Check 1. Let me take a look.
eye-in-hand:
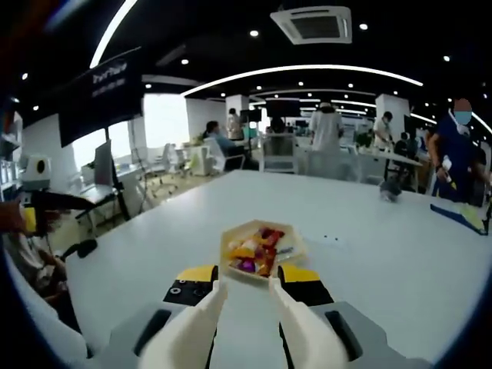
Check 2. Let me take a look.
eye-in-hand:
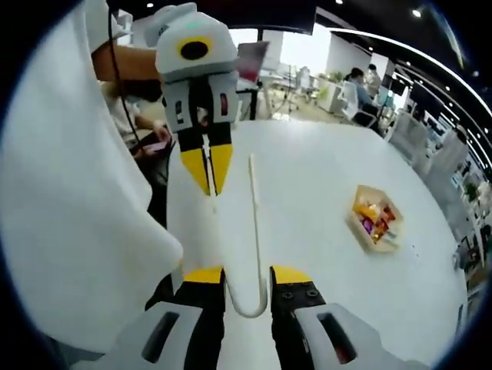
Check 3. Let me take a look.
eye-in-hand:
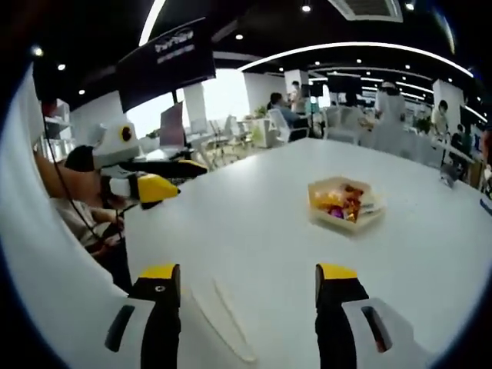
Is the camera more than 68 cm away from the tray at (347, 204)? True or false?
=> False
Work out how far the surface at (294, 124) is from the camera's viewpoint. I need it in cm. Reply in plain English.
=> 216.2 cm from the camera.
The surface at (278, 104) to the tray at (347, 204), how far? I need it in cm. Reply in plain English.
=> Best guess: 231.8 cm.
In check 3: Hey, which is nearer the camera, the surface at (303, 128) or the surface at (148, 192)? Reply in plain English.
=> The nearer one is the surface at (148, 192).
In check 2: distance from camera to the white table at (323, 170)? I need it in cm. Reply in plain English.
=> Somewhere near 44.5 cm.
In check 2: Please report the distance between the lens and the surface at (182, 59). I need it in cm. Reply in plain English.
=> The surface at (182, 59) sits about 9.8 cm away.
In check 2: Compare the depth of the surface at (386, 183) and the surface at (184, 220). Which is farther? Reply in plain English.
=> That would be the surface at (386, 183).
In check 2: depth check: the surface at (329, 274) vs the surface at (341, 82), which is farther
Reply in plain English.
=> The surface at (341, 82) is more distant.
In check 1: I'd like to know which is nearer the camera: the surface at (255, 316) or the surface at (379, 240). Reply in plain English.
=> The surface at (255, 316), I think.
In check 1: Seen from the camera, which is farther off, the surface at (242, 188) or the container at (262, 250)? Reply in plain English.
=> The surface at (242, 188), I'd say.
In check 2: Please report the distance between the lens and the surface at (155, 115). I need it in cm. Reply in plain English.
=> It's 248.1 cm away.
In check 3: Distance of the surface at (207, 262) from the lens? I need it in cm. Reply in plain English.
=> The depth is 27.2 cm.
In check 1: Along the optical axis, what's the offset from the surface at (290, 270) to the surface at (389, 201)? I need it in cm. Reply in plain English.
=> My estimate is 46.3 cm.
